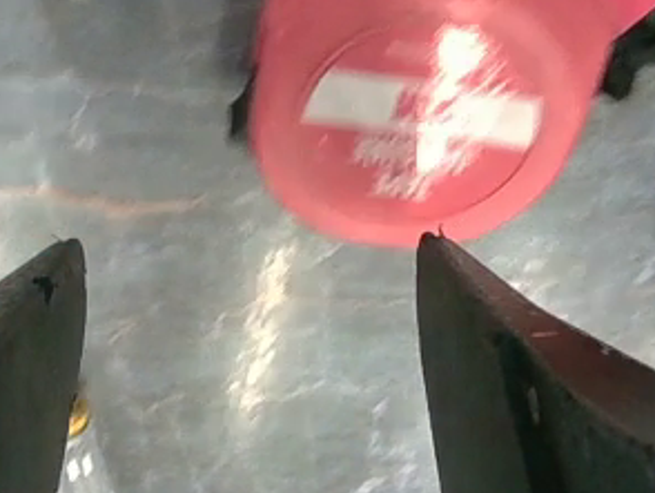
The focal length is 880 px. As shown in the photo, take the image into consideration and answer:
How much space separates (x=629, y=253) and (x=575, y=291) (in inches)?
0.62

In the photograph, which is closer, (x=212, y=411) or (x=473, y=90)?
(x=473, y=90)

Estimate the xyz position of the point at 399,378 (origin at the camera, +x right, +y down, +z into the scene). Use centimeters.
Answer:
(1.8, 3.3, 23.2)

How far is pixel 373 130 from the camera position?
0.491 feet

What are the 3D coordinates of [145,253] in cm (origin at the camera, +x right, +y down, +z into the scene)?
(-4.0, 0.1, 19.0)

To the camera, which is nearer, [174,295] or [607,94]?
[607,94]

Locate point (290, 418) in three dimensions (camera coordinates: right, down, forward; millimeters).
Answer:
(-10, 45, 237)

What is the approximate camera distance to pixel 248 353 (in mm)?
217

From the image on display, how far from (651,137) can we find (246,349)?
4.12 inches

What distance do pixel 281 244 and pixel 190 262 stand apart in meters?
0.021

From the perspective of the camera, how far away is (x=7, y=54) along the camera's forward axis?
0.501 feet

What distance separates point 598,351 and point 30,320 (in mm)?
69

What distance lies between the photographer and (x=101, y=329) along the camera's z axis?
0.205 meters

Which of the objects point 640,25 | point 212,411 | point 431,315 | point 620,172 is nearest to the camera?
point 431,315

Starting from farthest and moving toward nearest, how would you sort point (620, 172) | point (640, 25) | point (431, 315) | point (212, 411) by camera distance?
point (212, 411), point (620, 172), point (640, 25), point (431, 315)

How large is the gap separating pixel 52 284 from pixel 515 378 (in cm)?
6.5

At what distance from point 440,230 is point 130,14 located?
7.0cm

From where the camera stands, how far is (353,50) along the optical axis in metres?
0.139

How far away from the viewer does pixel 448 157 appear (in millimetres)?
155

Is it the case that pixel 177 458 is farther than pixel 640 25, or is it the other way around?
pixel 177 458

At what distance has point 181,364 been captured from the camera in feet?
0.712

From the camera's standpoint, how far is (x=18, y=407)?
107 mm

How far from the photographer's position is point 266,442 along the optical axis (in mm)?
243
